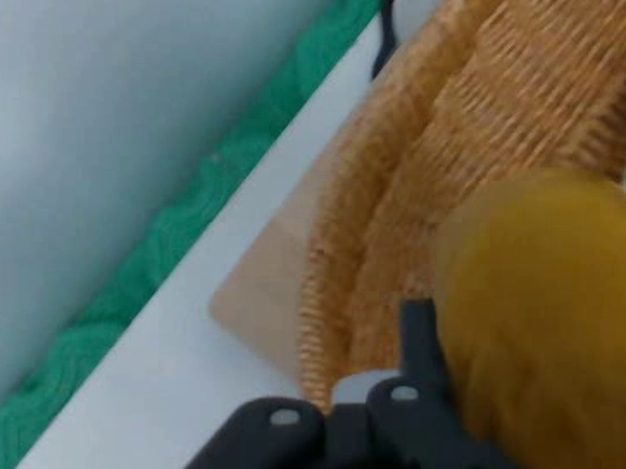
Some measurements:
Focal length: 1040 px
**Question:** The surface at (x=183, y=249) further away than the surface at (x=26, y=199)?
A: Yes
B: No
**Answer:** A

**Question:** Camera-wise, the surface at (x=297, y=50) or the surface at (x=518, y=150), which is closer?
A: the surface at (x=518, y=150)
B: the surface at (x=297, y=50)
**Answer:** A

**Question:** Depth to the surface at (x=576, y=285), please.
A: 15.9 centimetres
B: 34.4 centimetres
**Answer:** A

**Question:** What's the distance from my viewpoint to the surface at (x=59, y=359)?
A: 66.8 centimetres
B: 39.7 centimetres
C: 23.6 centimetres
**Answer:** A

